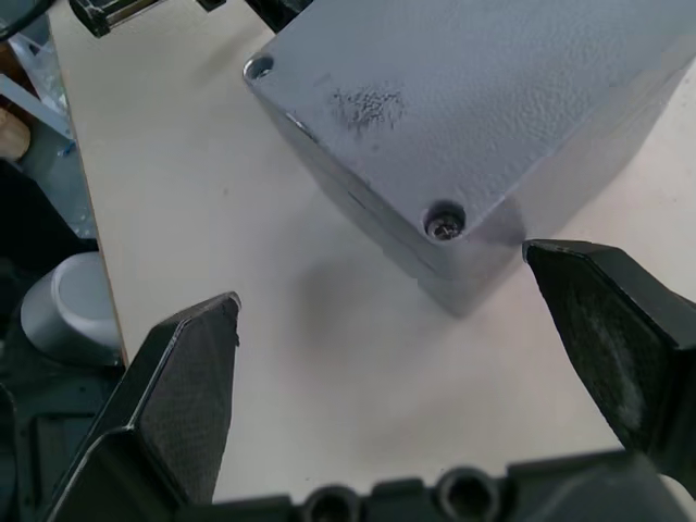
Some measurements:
1. What's the range from the camera to the lid located at (457,88)?
81 millimetres
2. How far is the point at (400,398) from me, looking through this camera?
115 millimetres
3. How far away from the viewer does the point at (52,25) sit?
219 millimetres
